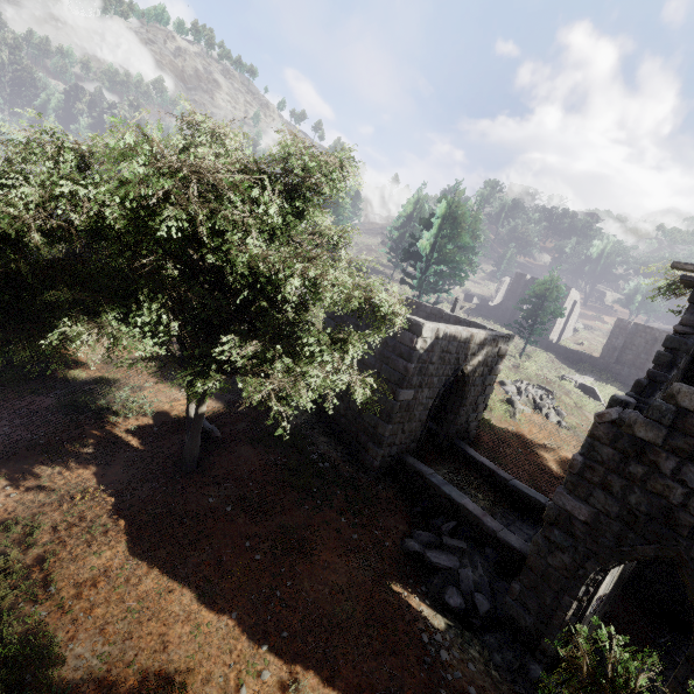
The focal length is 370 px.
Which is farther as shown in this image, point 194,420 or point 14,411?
point 14,411

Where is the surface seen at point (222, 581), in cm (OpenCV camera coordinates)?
(-243, 457, 743)

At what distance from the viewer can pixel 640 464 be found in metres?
7.01

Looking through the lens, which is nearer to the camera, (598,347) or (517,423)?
(517,423)

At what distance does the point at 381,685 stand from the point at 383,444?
5.92 meters

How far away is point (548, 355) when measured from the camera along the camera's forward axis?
3703cm

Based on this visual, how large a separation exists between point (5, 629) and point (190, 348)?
5.21 metres

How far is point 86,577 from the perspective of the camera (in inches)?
269

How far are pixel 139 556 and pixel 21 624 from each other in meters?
1.76

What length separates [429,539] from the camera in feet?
33.8

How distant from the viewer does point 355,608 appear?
7774mm

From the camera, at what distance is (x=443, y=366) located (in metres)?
12.4

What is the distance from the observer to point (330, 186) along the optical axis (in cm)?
726

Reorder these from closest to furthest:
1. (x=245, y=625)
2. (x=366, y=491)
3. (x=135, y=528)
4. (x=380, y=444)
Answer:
(x=245, y=625)
(x=135, y=528)
(x=366, y=491)
(x=380, y=444)

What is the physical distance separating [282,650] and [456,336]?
9.17 metres

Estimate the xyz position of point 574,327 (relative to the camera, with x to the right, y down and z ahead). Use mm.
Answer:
(30959, -2741, 50572)

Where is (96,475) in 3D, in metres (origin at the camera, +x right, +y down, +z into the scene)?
(-6.19, 3.16, 9.34)

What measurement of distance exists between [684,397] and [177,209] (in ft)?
29.0

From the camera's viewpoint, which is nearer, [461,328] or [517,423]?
[461,328]

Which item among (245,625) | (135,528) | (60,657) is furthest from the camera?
(135,528)

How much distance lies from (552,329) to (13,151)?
1686 inches

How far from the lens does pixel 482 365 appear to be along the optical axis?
1404 centimetres

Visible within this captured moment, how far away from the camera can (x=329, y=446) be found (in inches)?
498
